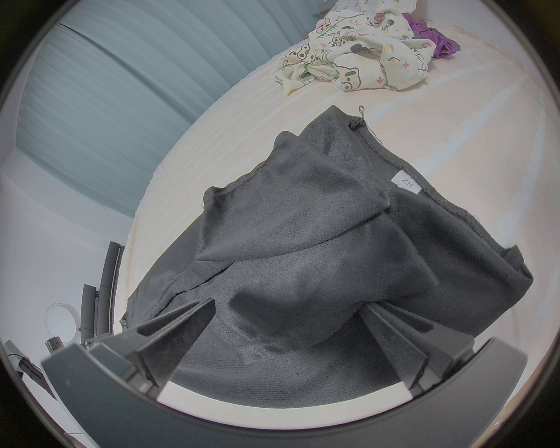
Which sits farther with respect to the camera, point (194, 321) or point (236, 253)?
point (236, 253)

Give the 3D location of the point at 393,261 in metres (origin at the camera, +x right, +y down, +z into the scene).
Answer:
(0.059, 0.020, 0.067)

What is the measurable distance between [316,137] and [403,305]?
0.143m

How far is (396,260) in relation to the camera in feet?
0.216

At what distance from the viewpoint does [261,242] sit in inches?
4.43

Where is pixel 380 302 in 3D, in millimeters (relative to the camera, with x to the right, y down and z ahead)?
(53, 42, 66)

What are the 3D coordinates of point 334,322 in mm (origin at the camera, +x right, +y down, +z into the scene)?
(31, 57, 75)

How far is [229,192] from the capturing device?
167 millimetres

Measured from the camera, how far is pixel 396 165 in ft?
0.307

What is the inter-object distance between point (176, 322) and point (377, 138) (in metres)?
0.193

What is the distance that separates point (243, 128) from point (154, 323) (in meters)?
0.330

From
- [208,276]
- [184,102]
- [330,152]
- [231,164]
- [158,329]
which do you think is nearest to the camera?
[158,329]

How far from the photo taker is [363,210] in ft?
0.241

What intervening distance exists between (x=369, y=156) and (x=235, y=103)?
0.540 m

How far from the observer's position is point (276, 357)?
0.080m

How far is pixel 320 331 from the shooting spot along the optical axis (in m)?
0.076

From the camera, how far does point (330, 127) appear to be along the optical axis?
11.7cm

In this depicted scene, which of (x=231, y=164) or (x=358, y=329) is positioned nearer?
(x=358, y=329)

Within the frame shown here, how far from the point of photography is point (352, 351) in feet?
0.210

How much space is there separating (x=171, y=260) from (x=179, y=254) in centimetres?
2.6

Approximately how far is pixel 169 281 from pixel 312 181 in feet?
0.741

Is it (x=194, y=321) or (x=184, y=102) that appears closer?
(x=194, y=321)

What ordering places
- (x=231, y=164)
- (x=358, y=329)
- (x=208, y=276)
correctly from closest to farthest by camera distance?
(x=358, y=329)
(x=208, y=276)
(x=231, y=164)
